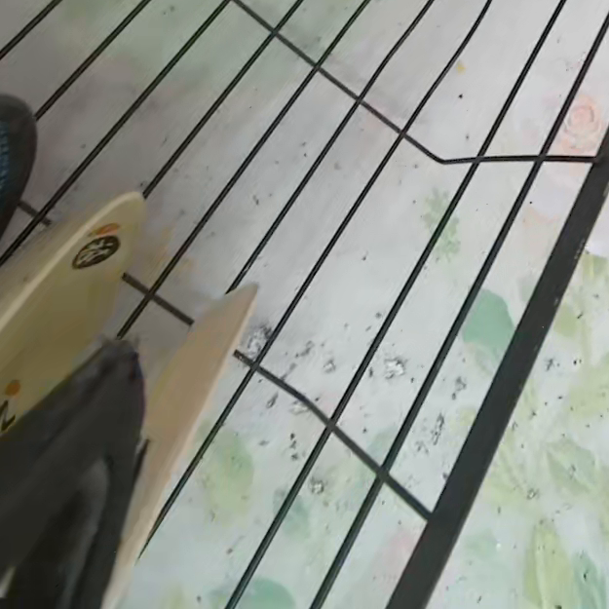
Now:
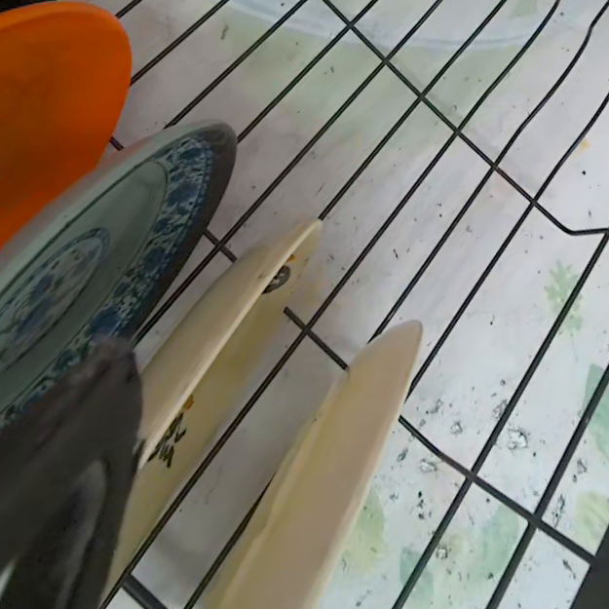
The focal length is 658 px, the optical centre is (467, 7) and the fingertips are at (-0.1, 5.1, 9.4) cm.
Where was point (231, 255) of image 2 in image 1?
[50, 226]
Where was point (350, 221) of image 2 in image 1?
[201, 172]
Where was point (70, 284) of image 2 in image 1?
out of view
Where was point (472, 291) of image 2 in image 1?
[339, 230]
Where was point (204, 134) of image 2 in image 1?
out of view
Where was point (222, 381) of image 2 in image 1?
[52, 361]
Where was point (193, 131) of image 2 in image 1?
out of view
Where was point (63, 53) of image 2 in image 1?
out of view
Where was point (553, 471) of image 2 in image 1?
[417, 393]
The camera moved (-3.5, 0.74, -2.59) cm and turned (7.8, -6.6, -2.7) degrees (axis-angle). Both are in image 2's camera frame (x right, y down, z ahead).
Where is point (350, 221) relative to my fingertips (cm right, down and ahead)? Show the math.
Match in image 1: (201, 172)
Lens distortion: small
Corrected for the turn = (201, 172) rotated by (-7.8, 6.6, 2.7) degrees = (267, 251)
Parallax in x = 267 - 350 = -83 px
Pixels from centre = 267 - 467 = -200 px
Depth = (focal length * move right - pixels from centre * move ahead) / parallax = (658 * (-3.5) - (-200) * (-2.59)) / (-83) = (-2303 - 518) / (-83) = -2821 / (-83) = 34.0 cm
Right of the camera: about -6.0 cm
Down from the camera: about 10.4 cm
Offset = (right, down, depth) - fingertips = (-6.0, 10.4, 34.0) - (-0.1, 5.1, 9.4) = (-5.9, 5.3, 24.6) cm
Is that point where the fingertips would close? no
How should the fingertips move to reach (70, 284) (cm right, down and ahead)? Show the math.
Match in image 1: out of view, so can't triangulate
Depth: about 23.5 cm
Right of the camera: about -14.2 cm
Down from the camera: about 9.3 cm
Offset = (right, down, depth) - fingertips = (-14.2, 9.3, 23.5) - (-0.1, 5.1, 9.4) = (-14.1, 4.2, 14.1) cm
Is that point where the fingertips would close? no
